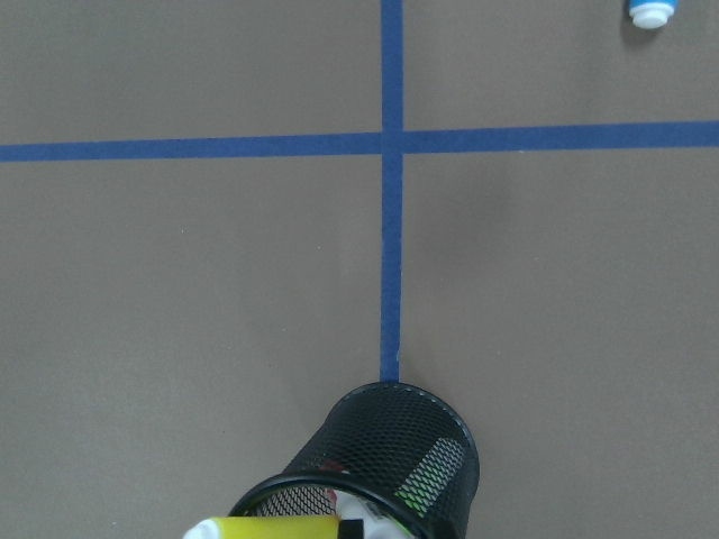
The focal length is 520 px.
- Range to the surface at (430, 193) (m)? Just the number.
= 0.241
- Range to the surface at (93, 113) (m)? Just the number.
= 0.292
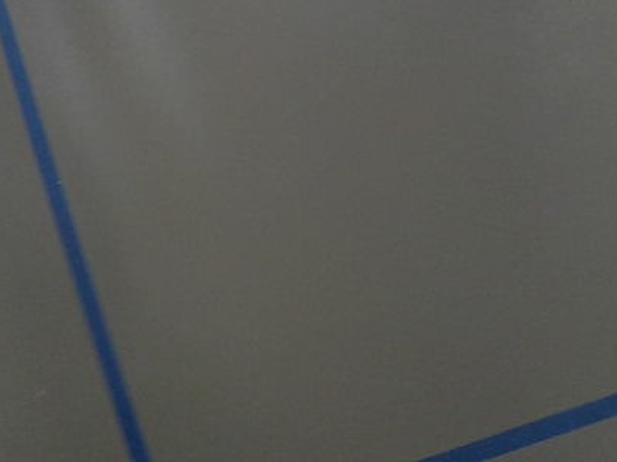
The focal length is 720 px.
- Range to the surface at (187, 405) (m)? Just the number.
= 0.385
- Range to the surface at (561, 198) (m)? Just the number.
= 0.384
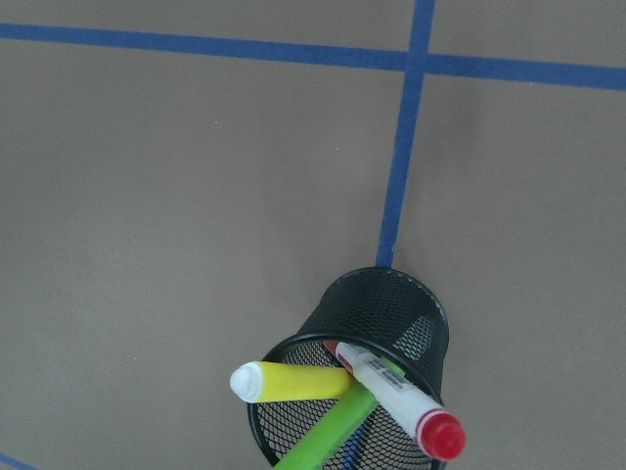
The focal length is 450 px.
- Range to the surface at (254, 263) (m)? Just the number.
= 0.302
- Range to the surface at (381, 294) (m)? Just the number.
= 0.240
